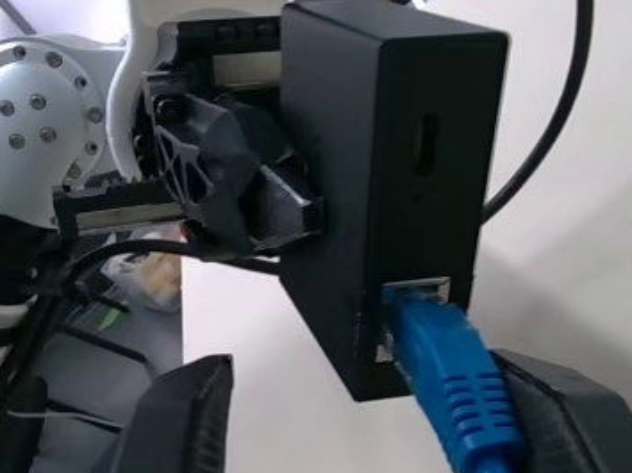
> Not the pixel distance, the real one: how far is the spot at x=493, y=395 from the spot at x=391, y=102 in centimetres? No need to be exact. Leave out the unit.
5
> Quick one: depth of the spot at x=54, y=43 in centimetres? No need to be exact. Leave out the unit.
25
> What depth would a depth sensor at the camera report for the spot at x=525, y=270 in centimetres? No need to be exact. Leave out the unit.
30
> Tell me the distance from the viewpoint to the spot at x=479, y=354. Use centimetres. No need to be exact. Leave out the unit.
10
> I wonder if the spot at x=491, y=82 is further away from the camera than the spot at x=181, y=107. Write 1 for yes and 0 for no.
0
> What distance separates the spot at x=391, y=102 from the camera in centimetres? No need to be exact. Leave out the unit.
11
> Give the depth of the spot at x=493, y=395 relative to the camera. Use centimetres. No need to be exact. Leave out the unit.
8
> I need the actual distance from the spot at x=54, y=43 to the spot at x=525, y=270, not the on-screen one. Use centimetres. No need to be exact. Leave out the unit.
21
